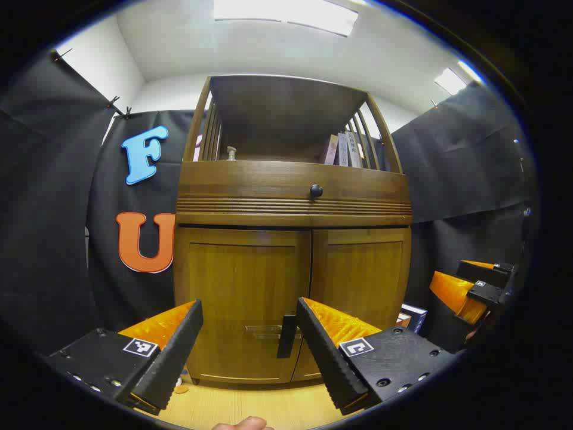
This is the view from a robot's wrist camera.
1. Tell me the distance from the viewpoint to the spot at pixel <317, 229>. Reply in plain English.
I'd say 363 mm.
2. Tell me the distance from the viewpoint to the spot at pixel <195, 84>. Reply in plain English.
I'd say 1219 mm.
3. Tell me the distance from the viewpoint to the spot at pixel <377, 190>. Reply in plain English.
I'd say 399 mm.
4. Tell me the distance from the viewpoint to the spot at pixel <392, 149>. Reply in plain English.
I'd say 453 mm.
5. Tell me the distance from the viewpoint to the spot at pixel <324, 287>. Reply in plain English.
I'd say 355 mm.
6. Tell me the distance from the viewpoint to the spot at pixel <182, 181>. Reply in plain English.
I'd say 322 mm.
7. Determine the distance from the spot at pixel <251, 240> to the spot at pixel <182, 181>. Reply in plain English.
Around 187 mm.
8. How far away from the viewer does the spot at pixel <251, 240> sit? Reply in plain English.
The depth is 334 mm.
